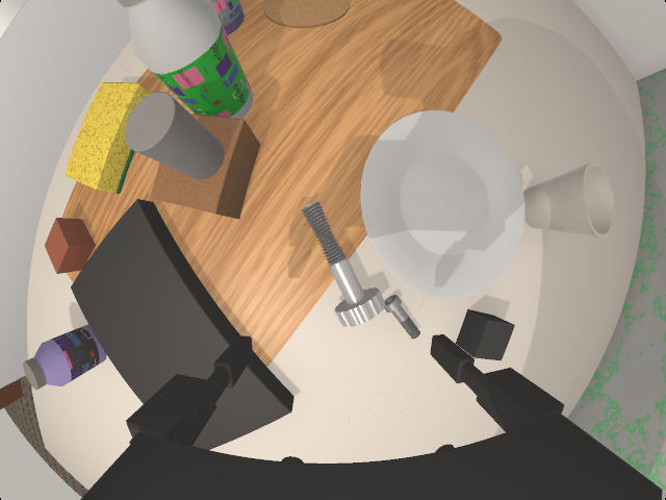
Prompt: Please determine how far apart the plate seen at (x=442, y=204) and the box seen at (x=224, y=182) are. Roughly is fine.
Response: 178 millimetres.

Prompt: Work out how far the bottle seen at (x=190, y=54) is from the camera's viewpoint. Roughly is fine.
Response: 102 millimetres.

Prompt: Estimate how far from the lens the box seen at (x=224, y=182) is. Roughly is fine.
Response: 157 millimetres.

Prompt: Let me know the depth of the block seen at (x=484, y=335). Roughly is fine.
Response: 188 millimetres.

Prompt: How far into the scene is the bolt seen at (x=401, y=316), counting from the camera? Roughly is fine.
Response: 207 millimetres.

